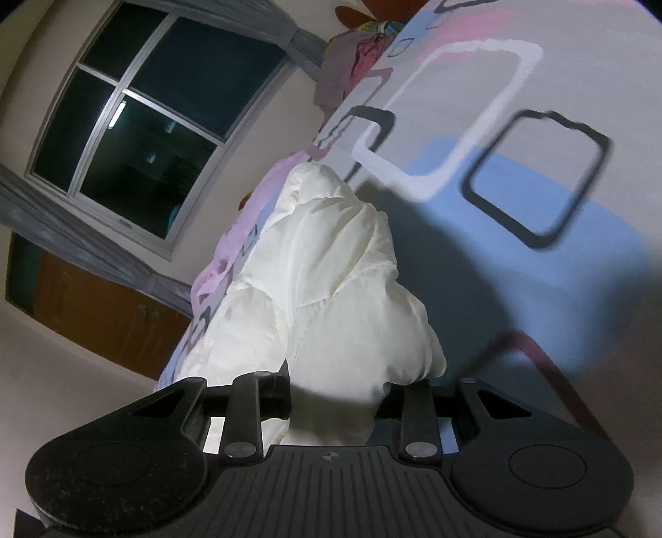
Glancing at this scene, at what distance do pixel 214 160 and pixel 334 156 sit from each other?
1.616 m

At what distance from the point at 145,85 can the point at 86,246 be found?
1.142 metres

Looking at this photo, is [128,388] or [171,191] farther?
[128,388]

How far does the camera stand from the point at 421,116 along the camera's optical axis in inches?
13.30

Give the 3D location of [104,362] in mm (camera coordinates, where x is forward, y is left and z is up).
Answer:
(2104, 2019, -680)

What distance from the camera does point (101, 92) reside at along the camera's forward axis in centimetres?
129.2

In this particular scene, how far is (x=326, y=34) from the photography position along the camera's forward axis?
1.476 m

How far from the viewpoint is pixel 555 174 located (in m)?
0.164

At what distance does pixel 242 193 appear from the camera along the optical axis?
191.9 centimetres

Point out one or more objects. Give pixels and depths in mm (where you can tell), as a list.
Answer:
- dark window (145,137)
- bed sheet (517,207): 184 mm
- brown cabinet (108,315): 1924 mm

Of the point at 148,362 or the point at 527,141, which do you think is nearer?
the point at 527,141

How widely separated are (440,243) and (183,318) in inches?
90.36

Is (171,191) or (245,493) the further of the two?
(171,191)

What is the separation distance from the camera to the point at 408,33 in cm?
52.2

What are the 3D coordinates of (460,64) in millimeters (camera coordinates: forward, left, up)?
(313, -173, 300)

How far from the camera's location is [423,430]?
64 mm

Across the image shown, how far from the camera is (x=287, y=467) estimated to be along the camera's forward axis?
0.053m

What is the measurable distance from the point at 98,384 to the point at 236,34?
9.401ft
